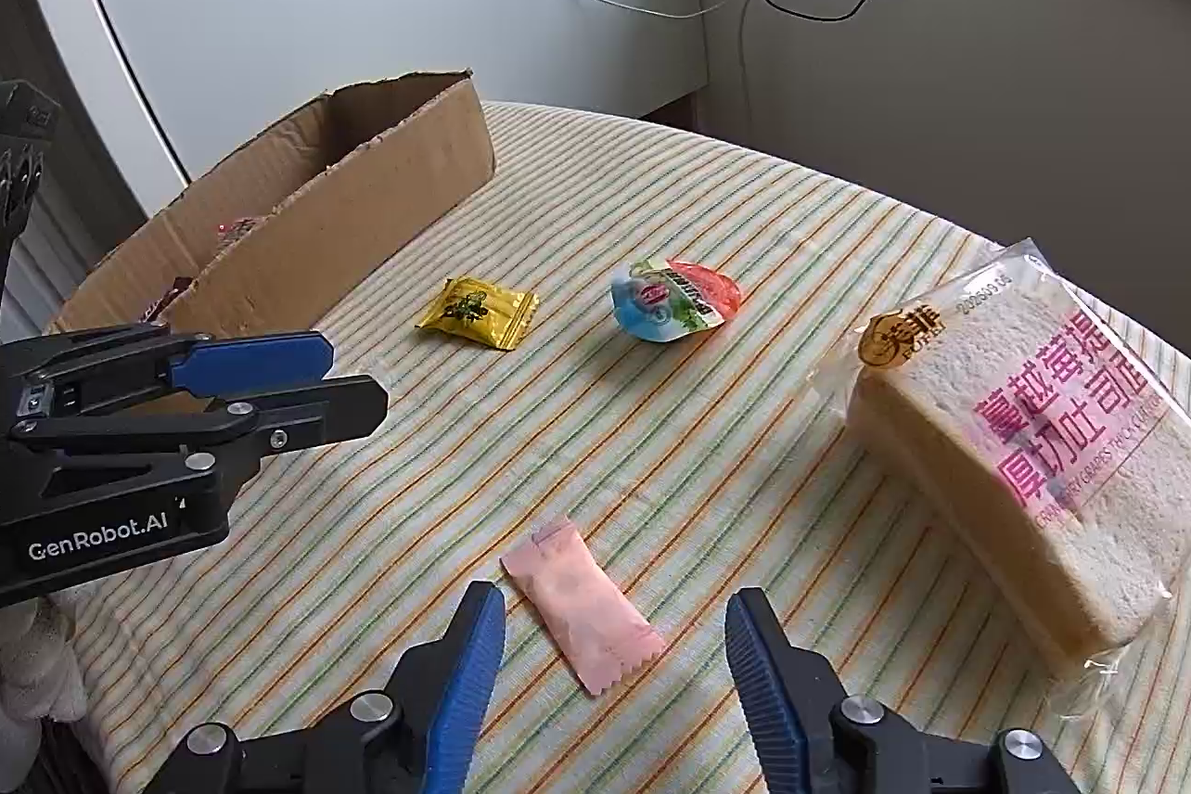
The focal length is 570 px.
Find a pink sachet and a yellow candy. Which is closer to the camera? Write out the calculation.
Pink sachet: pixel (597, 628), depth ≈ 13.6 cm
Yellow candy: pixel (479, 310), depth ≈ 20.8 cm
Comparison: 13.6 < 20.8
Closer to the camera: pink sachet
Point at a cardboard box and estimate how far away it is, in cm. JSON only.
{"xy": [371, 163], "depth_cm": 21.4}
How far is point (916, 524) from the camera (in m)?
0.140
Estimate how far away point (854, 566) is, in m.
0.138
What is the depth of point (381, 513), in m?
0.168
